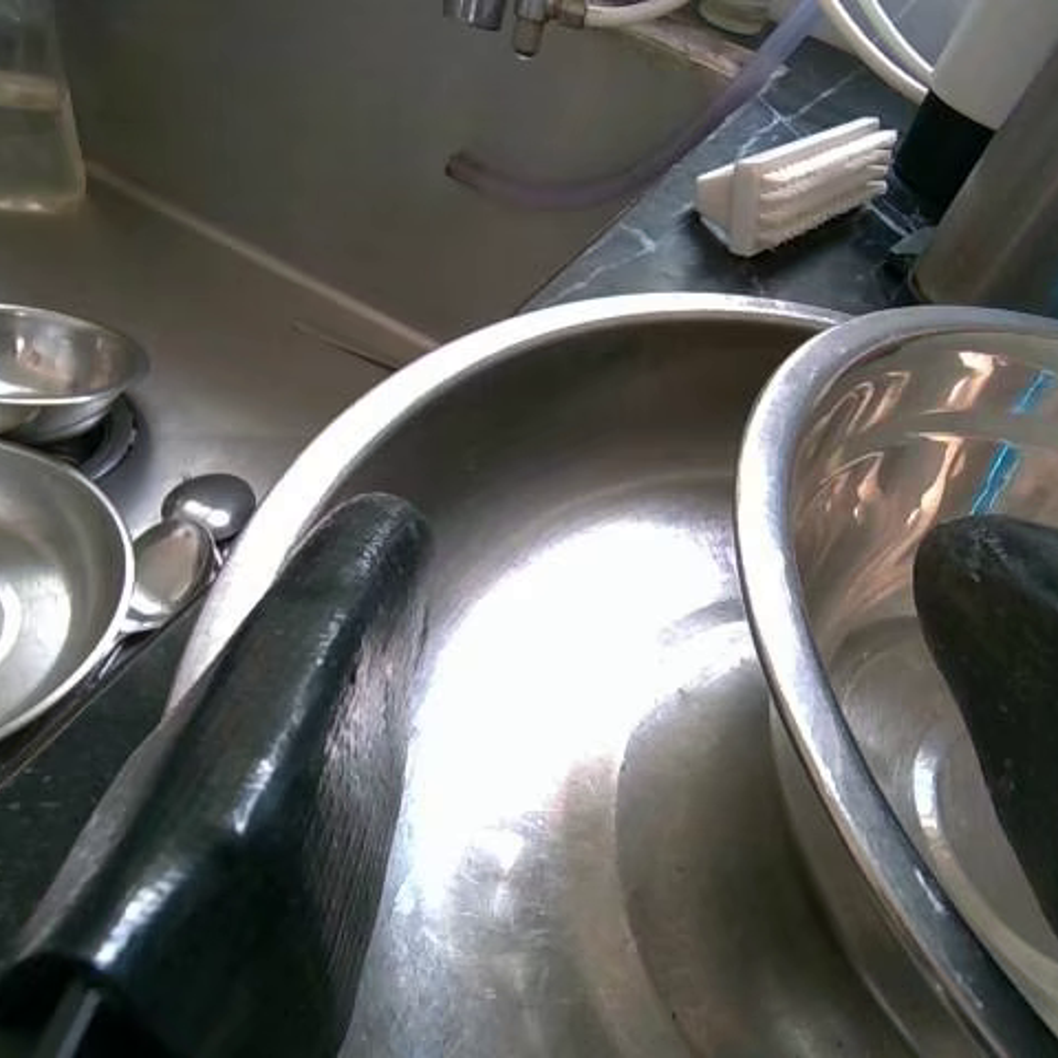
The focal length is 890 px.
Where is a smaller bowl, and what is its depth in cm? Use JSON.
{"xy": [876, 596], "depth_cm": 15.1}
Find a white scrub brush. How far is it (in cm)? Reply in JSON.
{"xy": [796, 181], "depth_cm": 24.5}
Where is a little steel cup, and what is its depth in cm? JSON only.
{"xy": [5, 366], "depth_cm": 44.6}
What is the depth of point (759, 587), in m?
0.090
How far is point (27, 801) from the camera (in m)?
0.097
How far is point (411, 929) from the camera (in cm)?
10.4
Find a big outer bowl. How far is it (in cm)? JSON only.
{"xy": [508, 730], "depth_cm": 12.8}
